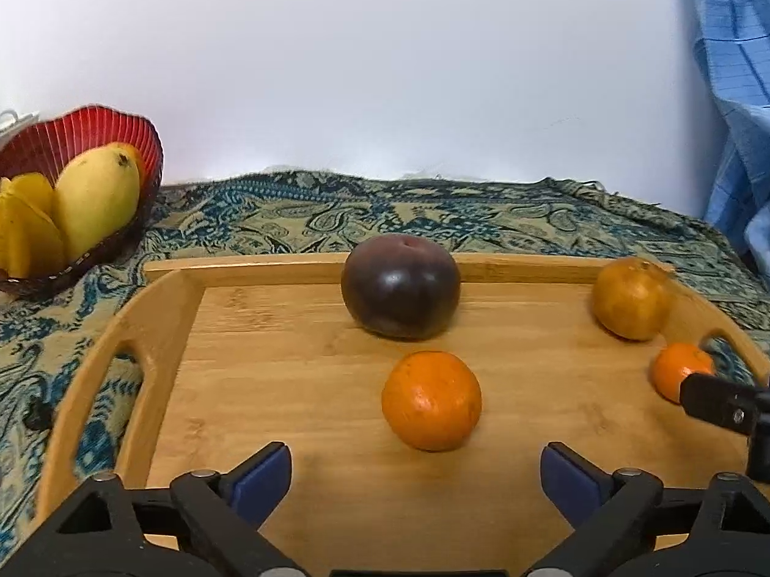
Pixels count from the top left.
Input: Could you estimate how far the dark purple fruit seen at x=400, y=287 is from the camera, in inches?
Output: 9.0 inches
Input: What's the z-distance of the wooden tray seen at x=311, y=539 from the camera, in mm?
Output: 161 millimeters
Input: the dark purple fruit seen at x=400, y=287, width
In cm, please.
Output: 6.3 centimeters
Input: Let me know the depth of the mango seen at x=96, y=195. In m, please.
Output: 0.270 meters
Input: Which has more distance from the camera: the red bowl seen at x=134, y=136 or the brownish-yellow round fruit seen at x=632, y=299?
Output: the red bowl
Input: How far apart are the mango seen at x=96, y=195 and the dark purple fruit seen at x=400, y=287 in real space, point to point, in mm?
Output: 252 millimeters
